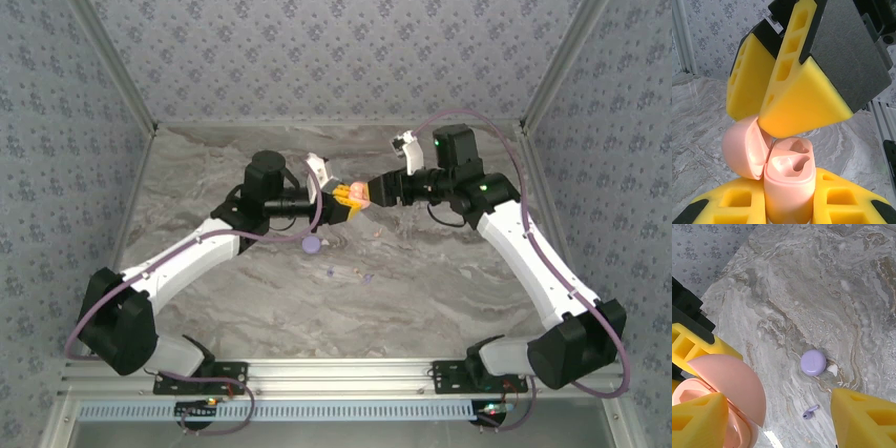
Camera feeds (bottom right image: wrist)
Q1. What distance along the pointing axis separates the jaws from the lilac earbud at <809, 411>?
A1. The lilac earbud at <809, 411> is 18 cm ahead.

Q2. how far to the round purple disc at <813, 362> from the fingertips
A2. About 29 cm.

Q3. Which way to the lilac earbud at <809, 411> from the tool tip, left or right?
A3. Confirmed: right.

